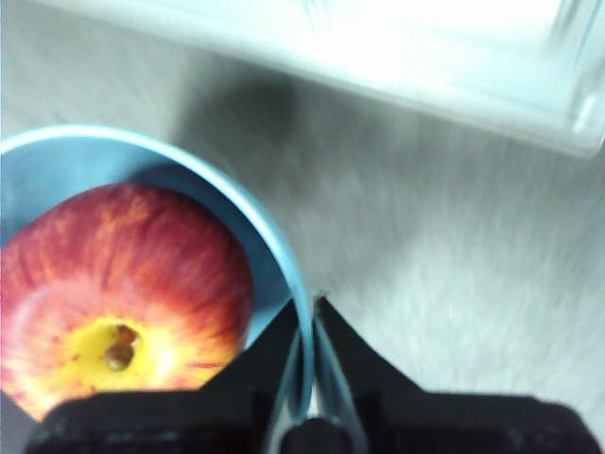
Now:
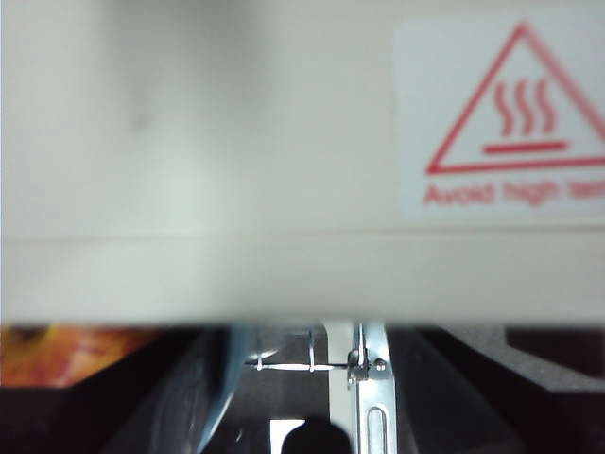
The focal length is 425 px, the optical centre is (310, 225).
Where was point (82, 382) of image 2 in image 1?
on the gripper
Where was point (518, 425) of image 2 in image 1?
on the gripper
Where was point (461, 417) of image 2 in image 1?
on the gripper
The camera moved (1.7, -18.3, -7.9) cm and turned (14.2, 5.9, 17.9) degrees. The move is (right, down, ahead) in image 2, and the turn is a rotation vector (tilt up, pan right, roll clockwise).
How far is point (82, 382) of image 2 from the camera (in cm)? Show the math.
Match in image 1: it moves with the camera, so can't triangulate
Estimated depth ≈ 7.8 cm
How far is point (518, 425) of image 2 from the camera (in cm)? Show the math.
Match in image 1: it moves with the camera, so can't triangulate
Estimated depth ≈ 6.7 cm
